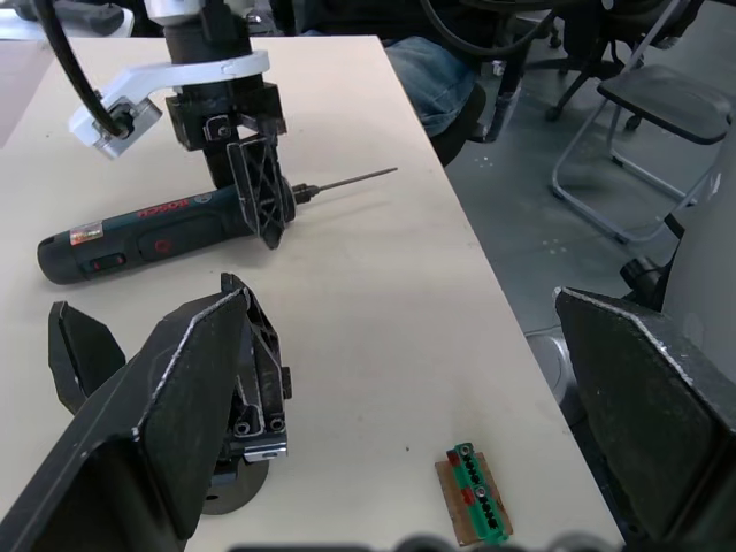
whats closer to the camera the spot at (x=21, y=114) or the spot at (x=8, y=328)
spot at (x=8, y=328)
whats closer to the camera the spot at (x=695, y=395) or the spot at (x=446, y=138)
spot at (x=695, y=395)
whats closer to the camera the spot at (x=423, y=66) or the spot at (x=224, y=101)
spot at (x=224, y=101)
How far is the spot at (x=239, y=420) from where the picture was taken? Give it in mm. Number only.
177
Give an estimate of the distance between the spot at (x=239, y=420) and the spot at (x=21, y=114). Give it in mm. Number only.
445
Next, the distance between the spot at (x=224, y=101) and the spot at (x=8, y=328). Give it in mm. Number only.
193
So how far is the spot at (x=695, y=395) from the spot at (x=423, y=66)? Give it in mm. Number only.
896
